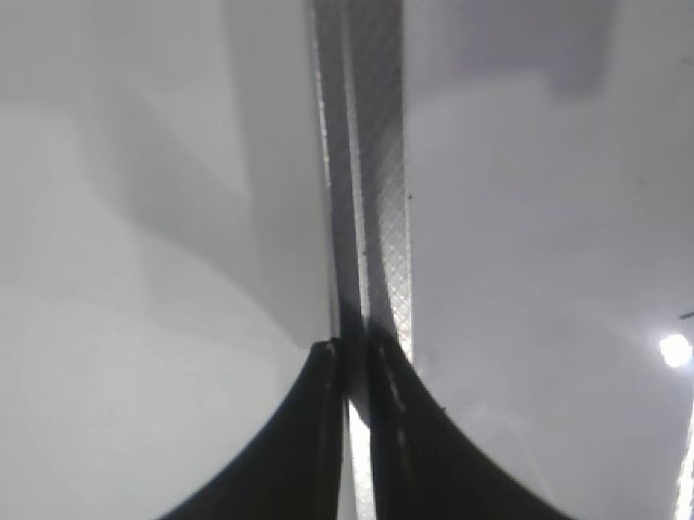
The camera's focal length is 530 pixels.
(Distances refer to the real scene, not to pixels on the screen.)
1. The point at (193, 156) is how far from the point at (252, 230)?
That's roughly 0.8 inches.
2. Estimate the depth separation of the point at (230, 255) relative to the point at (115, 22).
Something like 0.9 inches.
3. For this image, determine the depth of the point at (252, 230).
Close to 4.9 inches.
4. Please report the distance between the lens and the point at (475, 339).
5.2 inches or so.
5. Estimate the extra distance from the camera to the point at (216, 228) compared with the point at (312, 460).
1.9 inches farther.
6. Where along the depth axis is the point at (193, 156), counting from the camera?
4.6 inches or so.
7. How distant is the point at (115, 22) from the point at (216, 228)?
About 1.8 inches.
